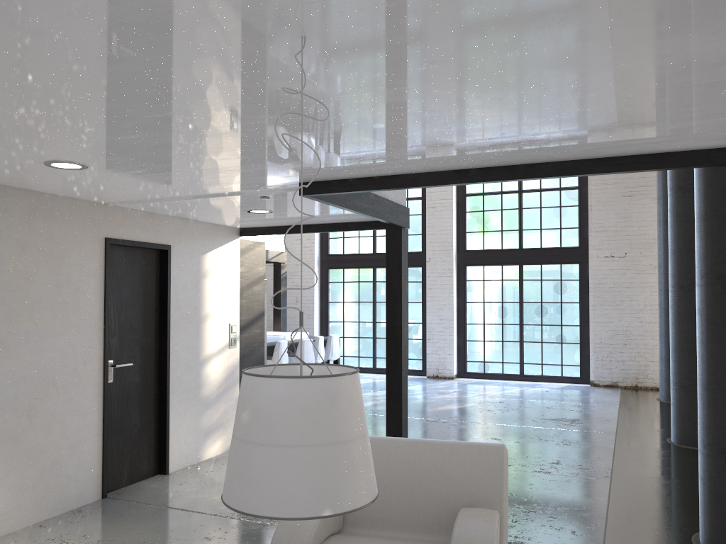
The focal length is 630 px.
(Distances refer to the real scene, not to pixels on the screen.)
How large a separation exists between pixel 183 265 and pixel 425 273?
7.49 m

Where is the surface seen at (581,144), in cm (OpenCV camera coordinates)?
(106, -66, 305)

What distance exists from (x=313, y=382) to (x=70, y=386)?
3.62 metres

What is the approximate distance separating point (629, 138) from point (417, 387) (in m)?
8.41

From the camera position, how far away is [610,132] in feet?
9.28

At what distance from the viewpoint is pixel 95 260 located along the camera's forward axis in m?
4.81

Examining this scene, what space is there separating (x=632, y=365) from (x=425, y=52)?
10253mm

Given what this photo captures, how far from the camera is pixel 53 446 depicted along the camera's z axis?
444 cm

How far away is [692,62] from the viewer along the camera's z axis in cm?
199

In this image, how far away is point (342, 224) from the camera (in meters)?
6.12

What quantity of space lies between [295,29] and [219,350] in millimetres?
4863

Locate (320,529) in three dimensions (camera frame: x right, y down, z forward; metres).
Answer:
(-0.19, 1.12, 2.84)

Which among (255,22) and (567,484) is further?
(567,484)

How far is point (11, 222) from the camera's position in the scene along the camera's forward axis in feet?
13.6

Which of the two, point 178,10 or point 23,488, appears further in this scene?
point 23,488

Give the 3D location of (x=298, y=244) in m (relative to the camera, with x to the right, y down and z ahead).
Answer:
(-1.40, -0.81, 13.54)

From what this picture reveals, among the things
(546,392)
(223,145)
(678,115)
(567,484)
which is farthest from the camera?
(546,392)

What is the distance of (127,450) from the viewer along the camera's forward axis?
518 centimetres

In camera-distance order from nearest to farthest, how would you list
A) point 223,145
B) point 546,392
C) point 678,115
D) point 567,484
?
point 678,115
point 223,145
point 567,484
point 546,392

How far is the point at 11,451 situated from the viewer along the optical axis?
414 cm

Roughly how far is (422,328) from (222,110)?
34.3 feet

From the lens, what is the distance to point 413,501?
10.3ft

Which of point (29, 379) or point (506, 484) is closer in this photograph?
point (506, 484)
